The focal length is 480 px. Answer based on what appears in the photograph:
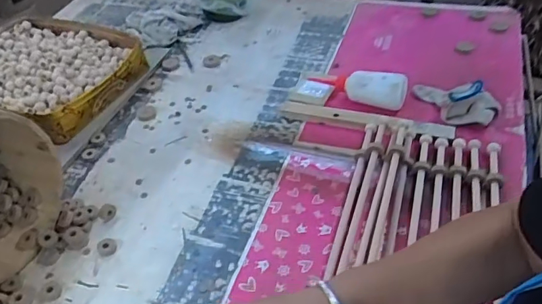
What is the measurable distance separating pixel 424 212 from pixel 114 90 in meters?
0.582

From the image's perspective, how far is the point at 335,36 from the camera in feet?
3.349

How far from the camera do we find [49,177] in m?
0.683

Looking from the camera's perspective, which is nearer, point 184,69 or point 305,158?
point 305,158

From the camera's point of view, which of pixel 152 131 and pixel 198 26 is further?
pixel 198 26

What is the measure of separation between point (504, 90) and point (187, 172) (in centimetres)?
58.3

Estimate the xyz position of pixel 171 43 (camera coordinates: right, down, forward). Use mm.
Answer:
(-217, -237, 1041)

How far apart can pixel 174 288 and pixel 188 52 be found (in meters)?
0.565

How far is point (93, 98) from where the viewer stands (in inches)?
33.21

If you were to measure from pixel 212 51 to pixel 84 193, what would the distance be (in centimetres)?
41.5

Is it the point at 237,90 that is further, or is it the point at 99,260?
the point at 237,90

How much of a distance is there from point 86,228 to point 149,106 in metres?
0.287

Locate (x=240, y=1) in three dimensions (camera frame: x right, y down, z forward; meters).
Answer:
(-0.069, -0.344, 1.093)

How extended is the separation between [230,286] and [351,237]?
17.4 cm

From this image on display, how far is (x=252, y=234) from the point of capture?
668mm

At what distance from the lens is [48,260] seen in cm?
65.8

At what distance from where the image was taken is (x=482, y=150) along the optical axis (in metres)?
0.727

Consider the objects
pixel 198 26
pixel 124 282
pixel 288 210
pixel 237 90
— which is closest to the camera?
pixel 124 282

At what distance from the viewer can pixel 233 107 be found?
0.874 metres

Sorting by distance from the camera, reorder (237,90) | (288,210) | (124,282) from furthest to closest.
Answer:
(237,90) → (288,210) → (124,282)

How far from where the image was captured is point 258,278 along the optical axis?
619 mm

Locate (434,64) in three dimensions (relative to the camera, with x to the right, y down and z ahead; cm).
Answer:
(31.8, -17.2, 93.4)

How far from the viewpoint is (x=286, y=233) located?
66.6 cm
